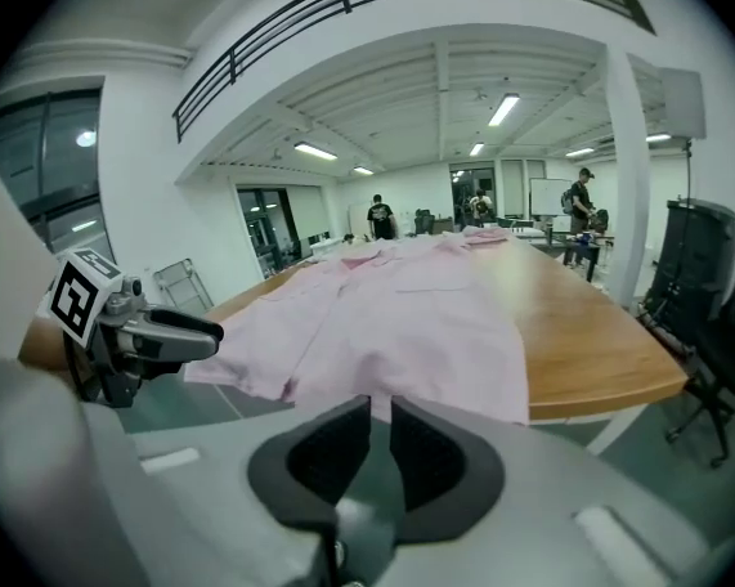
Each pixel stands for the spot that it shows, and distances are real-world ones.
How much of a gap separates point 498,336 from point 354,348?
0.165m

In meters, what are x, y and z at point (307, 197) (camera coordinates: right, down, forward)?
(-1.910, -3.003, 5.655)

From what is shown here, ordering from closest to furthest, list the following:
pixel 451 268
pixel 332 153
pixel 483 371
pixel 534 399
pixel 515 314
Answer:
pixel 534 399
pixel 483 371
pixel 515 314
pixel 451 268
pixel 332 153

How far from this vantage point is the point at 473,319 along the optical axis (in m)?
0.218

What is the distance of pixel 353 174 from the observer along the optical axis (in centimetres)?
586.6

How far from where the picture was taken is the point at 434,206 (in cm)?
574.3

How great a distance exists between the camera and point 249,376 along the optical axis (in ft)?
0.765

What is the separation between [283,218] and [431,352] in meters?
5.785

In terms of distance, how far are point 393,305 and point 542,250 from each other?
1.628 metres

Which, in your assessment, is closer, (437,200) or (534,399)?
(534,399)

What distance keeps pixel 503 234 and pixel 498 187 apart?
6.496m

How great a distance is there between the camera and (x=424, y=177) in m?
5.519

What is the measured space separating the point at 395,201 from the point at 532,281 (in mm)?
6440

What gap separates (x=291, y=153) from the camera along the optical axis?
353.2 centimetres

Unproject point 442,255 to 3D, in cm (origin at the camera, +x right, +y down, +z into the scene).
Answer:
(20.6, -10.7, 51.0)

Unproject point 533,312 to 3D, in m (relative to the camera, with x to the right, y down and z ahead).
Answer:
(0.226, 0.024, 0.212)

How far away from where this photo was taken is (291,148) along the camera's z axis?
10.694 feet

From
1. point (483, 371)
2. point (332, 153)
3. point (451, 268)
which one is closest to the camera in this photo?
point (483, 371)

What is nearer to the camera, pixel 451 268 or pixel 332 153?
pixel 451 268

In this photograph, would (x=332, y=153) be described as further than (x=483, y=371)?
Yes

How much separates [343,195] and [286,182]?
217.7 cm

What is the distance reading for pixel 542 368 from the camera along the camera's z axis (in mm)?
133

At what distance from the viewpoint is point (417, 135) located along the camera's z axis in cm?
358.9
